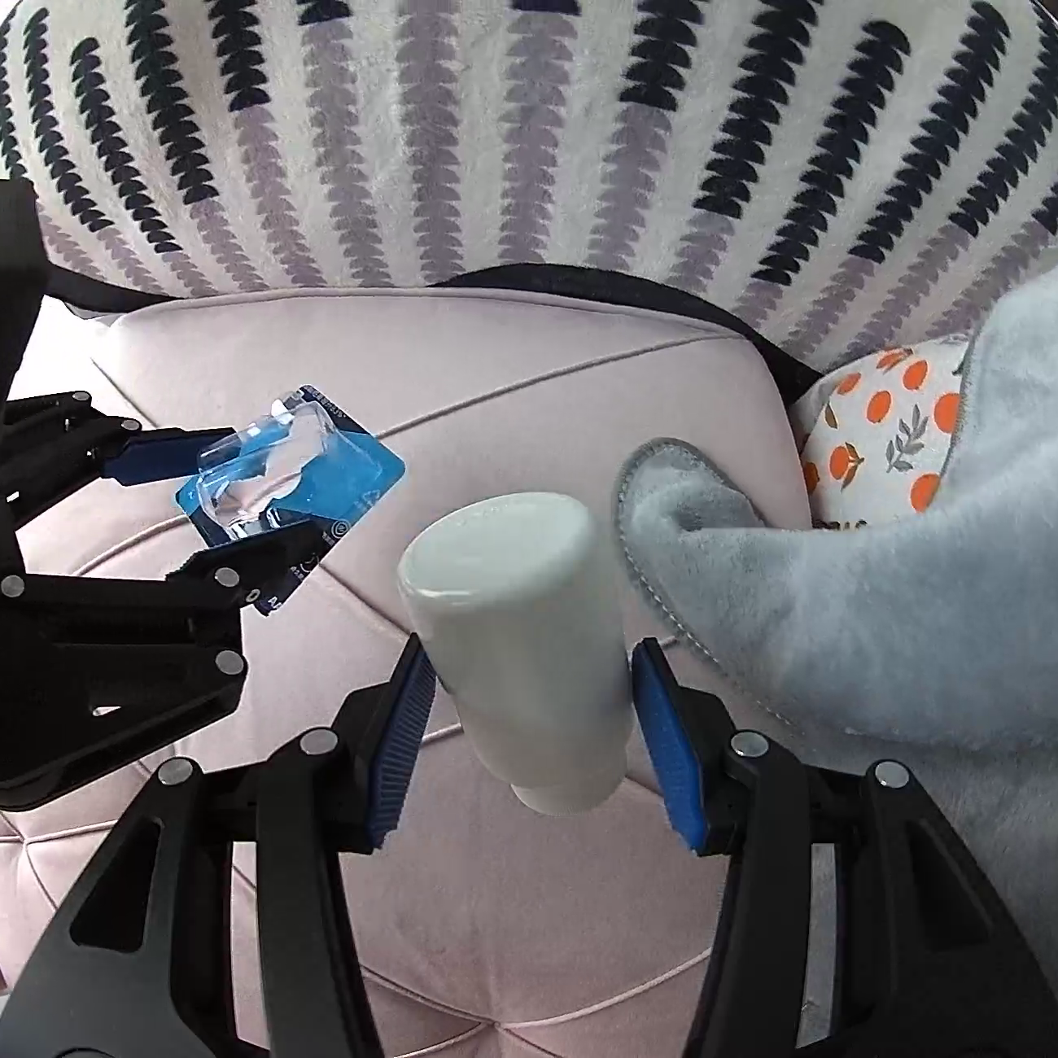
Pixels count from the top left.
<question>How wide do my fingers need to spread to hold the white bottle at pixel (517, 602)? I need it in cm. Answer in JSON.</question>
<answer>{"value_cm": 4.1}</answer>
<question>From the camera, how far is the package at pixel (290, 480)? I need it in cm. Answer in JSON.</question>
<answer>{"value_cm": 17.3}</answer>
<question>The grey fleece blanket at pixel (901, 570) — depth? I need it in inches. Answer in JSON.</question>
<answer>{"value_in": 4.0}</answer>
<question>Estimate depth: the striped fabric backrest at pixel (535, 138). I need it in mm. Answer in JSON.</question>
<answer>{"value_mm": 180}</answer>
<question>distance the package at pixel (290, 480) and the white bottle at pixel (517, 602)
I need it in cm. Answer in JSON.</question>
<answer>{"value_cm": 12.5}</answer>
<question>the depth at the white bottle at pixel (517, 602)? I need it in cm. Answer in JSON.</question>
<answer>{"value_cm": 9.0}</answer>
